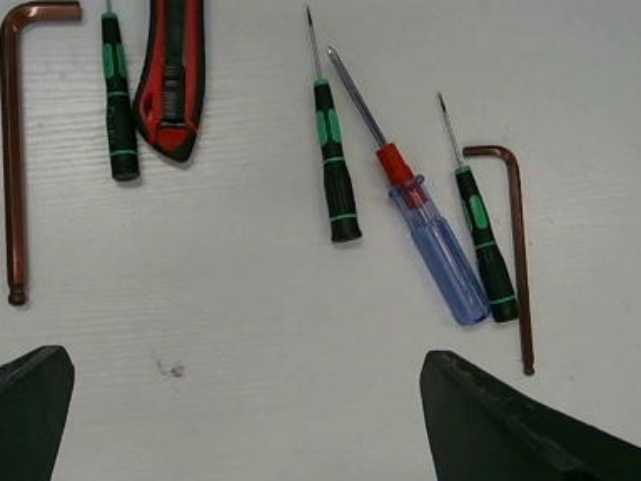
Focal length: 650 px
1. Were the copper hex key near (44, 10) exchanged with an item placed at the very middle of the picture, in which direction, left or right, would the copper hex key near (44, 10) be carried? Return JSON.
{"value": "right"}
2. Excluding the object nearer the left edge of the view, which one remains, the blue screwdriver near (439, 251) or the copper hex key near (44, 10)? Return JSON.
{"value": "the blue screwdriver"}
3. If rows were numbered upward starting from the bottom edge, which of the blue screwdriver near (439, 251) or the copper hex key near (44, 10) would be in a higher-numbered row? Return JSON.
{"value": "the copper hex key"}
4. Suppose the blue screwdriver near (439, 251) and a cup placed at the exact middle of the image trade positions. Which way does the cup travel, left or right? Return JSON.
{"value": "right"}
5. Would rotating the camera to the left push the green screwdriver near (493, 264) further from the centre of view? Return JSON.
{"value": "yes"}
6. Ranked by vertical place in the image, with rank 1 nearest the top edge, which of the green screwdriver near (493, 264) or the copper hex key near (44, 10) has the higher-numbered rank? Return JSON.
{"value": "the green screwdriver"}
